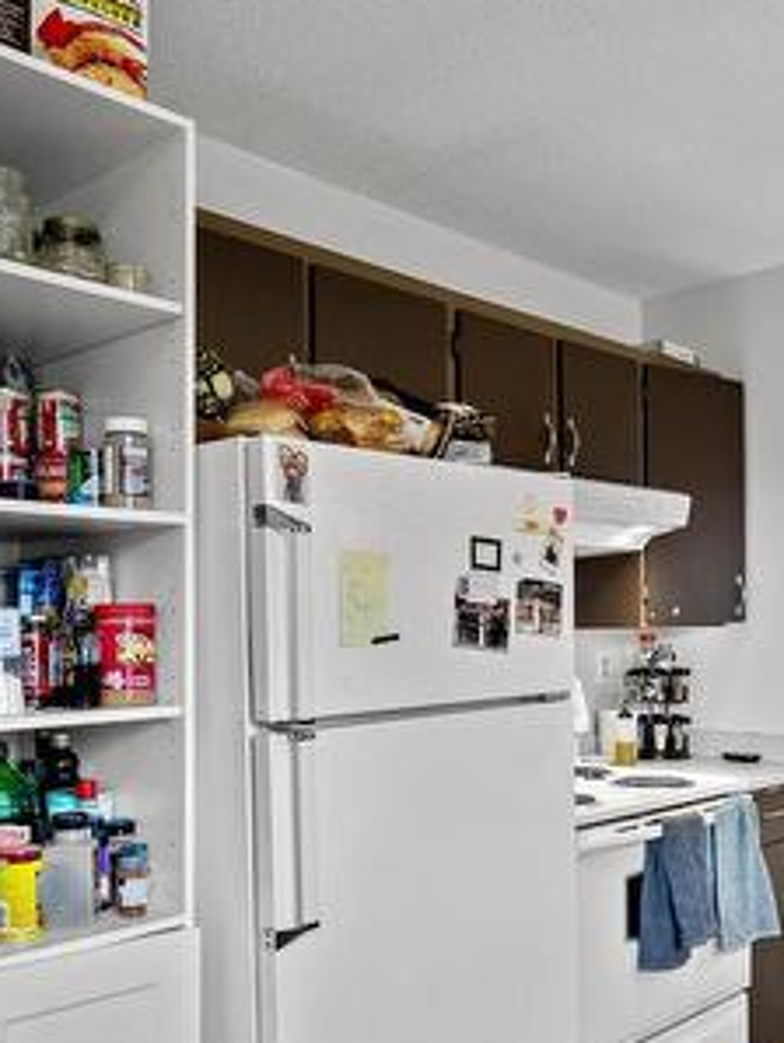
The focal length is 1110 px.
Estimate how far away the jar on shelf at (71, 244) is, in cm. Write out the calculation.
Edges: (36, 247), (103, 247)
Actual size: about 11.1 cm
Size in pixels = 103 - 36 = 67 px
Depth = focal length * actual size / size in pixels = 1110 * 11.1 / 67 = 183.9 cm
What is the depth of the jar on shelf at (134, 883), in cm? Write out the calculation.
Edges: (132, 838), (132, 917)
Actual size: about 12.8 cm
Size in pixels = 917 - 838 = 79 px
Depth = focal length * actual size / size in pixels = 1110 * 12.8 / 79 = 179.8 cm
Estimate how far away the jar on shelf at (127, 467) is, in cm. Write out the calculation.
Edges: (128, 415), (128, 508)
Actual size: about 15.1 cm
Size in pixels = 508 - 415 = 93 px
Depth = focal length * actual size / size in pixels = 1110 * 15.1 / 93 = 180.2 cm
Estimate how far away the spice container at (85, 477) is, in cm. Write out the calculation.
Edges: (84, 449), (83, 505)
Actual size: about 9.2 cm
Size in pixels = sqrt((84 - 83)^2 + (505 - 449)^2) = 56 px
Depth = focal length * actual size / size in pixels = 1110 * 9.2 / 56 = 182.4 cm
